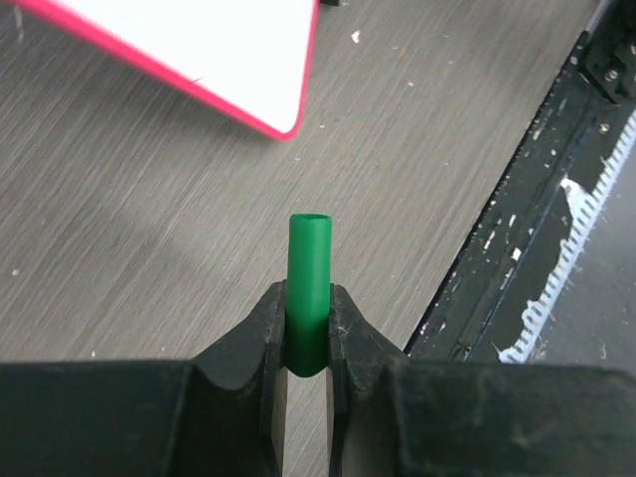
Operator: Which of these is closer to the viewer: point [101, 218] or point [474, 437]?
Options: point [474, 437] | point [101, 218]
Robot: point [474, 437]
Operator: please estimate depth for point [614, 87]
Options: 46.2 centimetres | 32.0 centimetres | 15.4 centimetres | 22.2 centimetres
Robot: 46.2 centimetres
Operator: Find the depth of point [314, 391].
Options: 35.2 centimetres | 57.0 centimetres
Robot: 35.2 centimetres
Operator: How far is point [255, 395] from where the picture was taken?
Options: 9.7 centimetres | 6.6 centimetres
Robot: 6.6 centimetres
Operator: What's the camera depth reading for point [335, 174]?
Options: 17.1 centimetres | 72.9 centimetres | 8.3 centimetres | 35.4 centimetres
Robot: 35.4 centimetres
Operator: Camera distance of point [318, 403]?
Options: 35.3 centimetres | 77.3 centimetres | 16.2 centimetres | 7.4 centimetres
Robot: 35.3 centimetres
